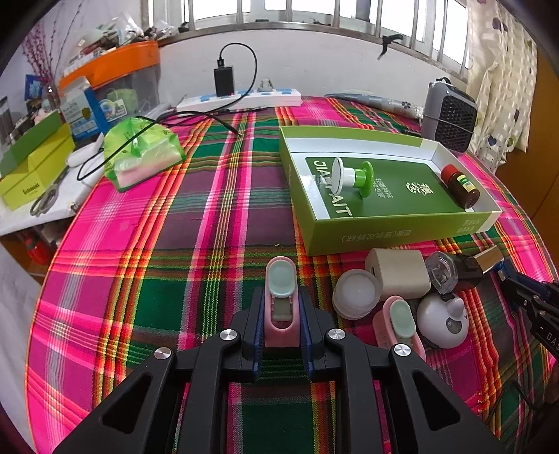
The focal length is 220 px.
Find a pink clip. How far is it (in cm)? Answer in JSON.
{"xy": [280, 331], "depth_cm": 9.5}
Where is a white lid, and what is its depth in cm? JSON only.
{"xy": [358, 290], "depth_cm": 11.2}
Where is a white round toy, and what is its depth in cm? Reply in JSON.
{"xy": [443, 323], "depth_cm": 9.4}
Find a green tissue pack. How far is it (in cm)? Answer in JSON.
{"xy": [156, 150], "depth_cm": 19.2}
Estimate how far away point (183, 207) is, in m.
0.18
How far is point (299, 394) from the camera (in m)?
0.09
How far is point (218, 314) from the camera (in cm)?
12.1
